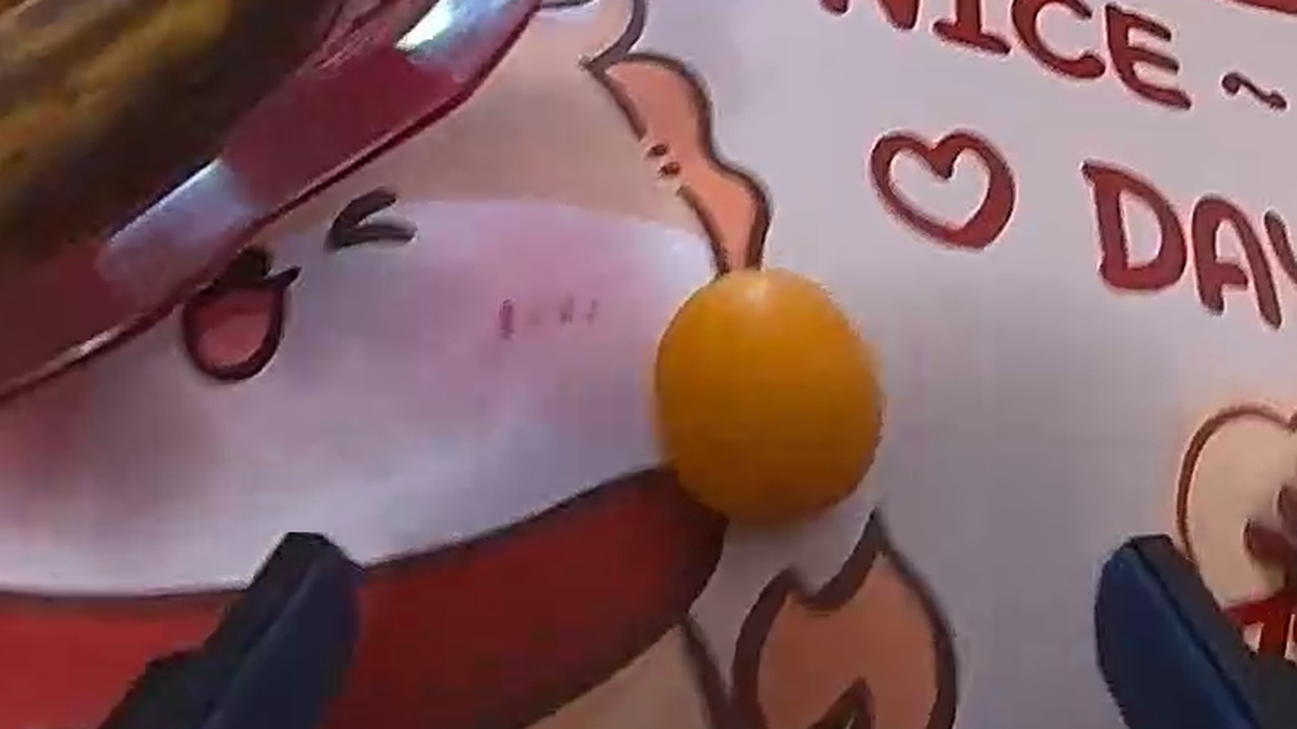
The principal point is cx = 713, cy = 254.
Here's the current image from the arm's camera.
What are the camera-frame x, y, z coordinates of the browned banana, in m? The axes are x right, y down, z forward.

(-0.072, -0.020, 0.101)

